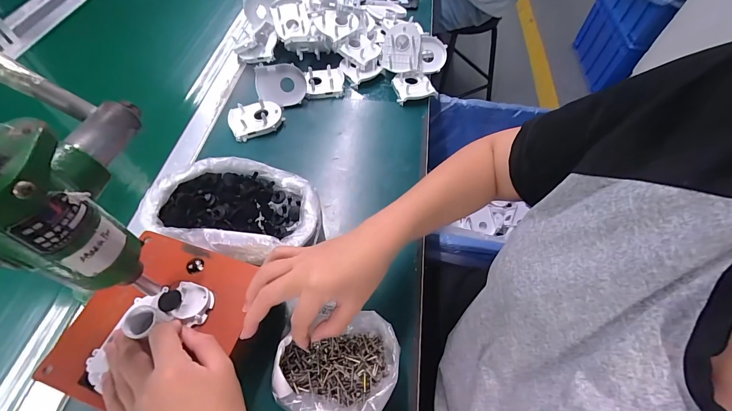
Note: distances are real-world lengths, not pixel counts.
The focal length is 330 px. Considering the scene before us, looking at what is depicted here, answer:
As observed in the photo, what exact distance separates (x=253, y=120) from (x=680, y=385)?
1.782 ft

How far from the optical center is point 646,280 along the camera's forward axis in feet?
0.673

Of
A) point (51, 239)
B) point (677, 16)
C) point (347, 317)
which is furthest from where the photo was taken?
point (677, 16)

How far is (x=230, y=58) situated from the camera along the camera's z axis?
0.618 meters

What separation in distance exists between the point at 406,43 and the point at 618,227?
1.522 feet

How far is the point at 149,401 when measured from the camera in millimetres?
235

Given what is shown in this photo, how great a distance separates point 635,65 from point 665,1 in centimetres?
24.5

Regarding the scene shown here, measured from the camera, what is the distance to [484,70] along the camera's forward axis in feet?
5.211

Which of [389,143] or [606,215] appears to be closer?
[606,215]

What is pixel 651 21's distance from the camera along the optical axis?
1.174 m

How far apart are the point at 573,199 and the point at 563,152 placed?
43 millimetres

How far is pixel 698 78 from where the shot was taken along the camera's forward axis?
7.73 inches

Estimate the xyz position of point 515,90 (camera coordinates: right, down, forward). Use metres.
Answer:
(0.676, -0.521, 1.493)

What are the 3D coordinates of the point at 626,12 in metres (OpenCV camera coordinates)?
(0.990, -0.732, 1.250)

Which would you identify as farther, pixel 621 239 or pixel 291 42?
pixel 291 42

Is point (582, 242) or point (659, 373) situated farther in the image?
point (582, 242)

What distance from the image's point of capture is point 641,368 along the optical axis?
199 millimetres

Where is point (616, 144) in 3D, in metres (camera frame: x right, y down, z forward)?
(0.179, -0.044, 0.235)

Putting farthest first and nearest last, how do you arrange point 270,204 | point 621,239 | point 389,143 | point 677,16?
1. point 677,16
2. point 389,143
3. point 270,204
4. point 621,239

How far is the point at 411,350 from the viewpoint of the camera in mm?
362

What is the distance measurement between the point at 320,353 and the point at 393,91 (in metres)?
0.446

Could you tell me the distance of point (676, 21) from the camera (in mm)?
1109

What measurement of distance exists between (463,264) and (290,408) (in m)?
0.416
